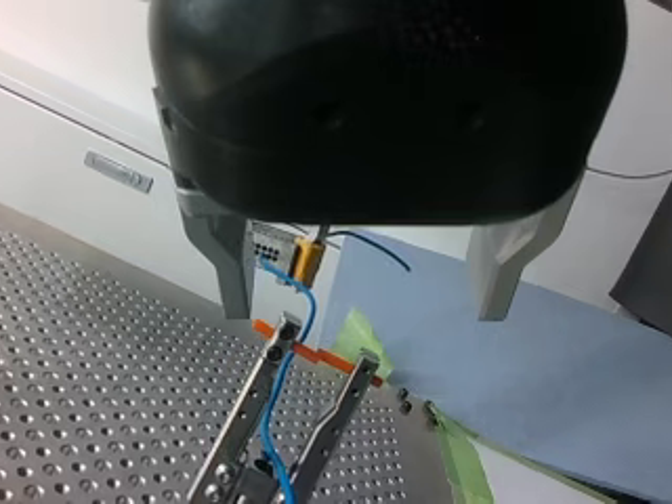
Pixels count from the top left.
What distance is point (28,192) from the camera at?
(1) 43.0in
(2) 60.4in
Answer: 1
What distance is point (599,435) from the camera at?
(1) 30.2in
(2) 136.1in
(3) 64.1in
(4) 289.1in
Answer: 1
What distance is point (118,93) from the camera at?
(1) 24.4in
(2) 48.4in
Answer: 2
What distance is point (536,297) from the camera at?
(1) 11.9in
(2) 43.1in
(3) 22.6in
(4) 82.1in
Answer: 2
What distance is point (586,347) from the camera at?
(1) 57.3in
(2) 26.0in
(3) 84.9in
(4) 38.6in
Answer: 4
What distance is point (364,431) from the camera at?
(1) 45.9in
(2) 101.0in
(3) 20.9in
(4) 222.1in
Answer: 3
